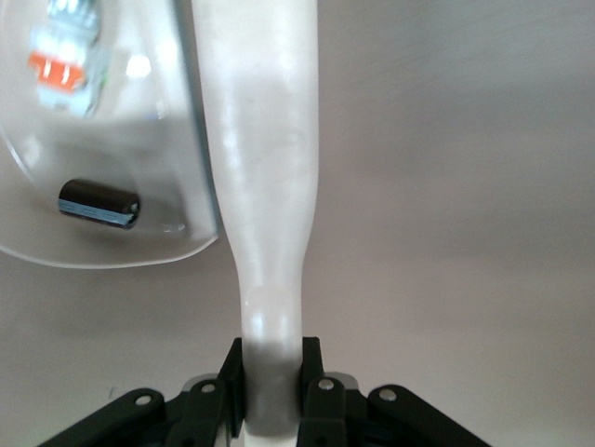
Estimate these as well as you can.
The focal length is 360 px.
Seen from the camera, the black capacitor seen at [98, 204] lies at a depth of 27.8 cm.
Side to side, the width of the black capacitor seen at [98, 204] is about 2.9 cm.
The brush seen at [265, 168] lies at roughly 13.7 cm from the camera.
